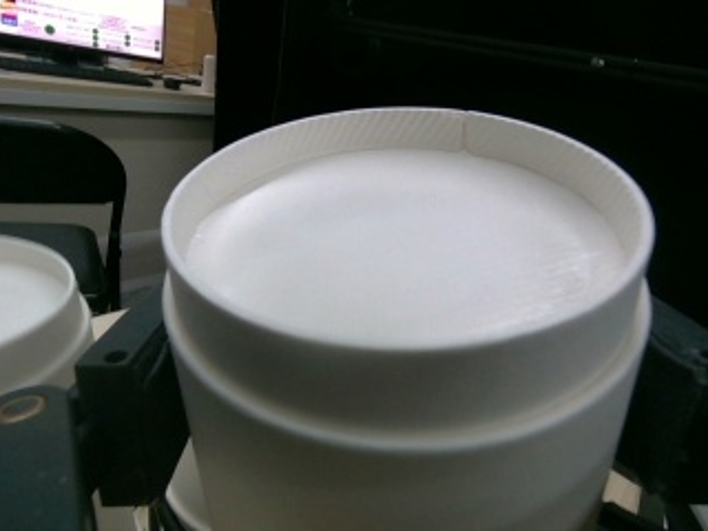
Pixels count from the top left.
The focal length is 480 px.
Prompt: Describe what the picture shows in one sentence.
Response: Stacked white cups sit between dark gripper fingers, with another white cup at the left and a black chair and a lit monitor on a desk in the background.

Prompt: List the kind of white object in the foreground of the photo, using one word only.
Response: Cups

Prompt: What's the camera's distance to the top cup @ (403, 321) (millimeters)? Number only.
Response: 66

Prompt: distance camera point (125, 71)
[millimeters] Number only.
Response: 1708

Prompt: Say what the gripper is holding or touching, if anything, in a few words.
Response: A stack of white cups

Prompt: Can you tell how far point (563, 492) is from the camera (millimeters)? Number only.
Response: 63

